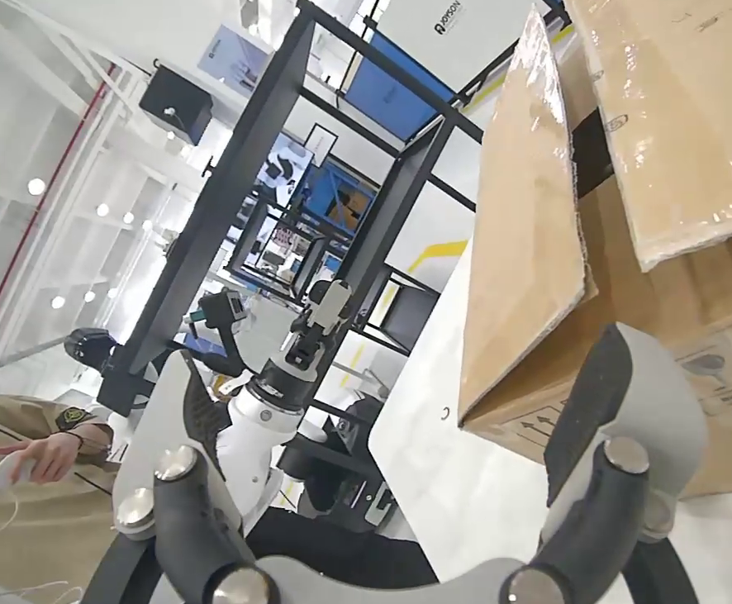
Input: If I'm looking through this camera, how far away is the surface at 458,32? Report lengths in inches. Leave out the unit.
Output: 123.6
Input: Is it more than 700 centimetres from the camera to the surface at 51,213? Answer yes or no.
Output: No
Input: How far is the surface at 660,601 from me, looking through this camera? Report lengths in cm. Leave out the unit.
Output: 6.6
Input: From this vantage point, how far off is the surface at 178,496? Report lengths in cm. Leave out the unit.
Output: 7.6
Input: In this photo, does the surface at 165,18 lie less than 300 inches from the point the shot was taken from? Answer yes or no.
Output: Yes
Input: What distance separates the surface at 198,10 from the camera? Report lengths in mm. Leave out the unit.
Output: 3429
